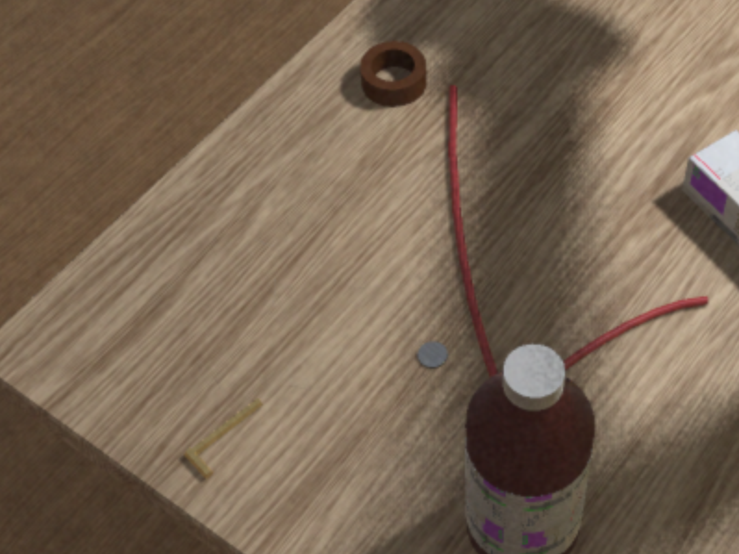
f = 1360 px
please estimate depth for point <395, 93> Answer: 98.0cm
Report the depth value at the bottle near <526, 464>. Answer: 68.1cm
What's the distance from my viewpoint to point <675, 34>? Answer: 101.9cm
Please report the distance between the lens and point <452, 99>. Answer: 98.6cm
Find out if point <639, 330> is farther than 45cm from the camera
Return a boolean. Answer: True
